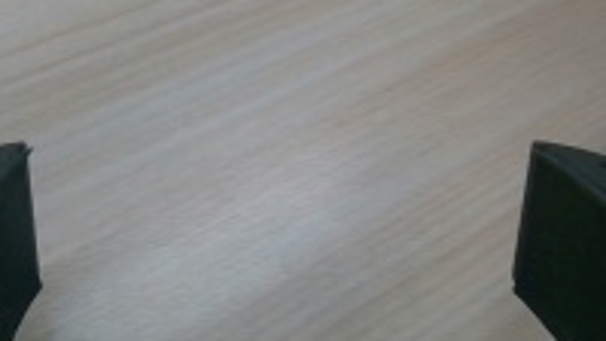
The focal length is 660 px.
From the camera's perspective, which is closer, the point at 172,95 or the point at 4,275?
the point at 4,275

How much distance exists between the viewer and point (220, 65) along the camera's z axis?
0.472 feet

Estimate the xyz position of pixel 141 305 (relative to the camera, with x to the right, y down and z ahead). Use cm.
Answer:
(-2.8, 2.4, 11.5)

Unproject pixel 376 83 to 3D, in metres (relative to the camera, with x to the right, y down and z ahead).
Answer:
(0.016, -0.020, 0.152)

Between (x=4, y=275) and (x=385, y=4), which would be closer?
(x=4, y=275)

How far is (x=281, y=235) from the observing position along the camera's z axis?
0.420 feet

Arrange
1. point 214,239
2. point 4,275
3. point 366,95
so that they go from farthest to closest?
1. point 366,95
2. point 214,239
3. point 4,275

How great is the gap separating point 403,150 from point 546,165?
55 millimetres

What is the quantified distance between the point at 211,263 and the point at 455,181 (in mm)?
56

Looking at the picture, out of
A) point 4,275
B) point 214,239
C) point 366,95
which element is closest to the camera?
point 4,275

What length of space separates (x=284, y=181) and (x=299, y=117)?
0.02 meters

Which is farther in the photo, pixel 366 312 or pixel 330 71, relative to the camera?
pixel 330 71

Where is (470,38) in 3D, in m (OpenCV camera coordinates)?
(0.041, -0.033, 0.167)

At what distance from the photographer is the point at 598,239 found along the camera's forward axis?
0.08 meters

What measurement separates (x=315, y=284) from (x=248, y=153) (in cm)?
3.0

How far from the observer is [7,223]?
81 millimetres

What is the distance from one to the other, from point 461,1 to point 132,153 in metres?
0.10

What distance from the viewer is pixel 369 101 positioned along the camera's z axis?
149 mm

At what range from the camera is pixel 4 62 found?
0.427 ft

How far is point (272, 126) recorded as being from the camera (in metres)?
0.14

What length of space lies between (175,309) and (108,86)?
0.160ft

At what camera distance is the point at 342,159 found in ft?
0.46

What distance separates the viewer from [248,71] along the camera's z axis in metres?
0.14
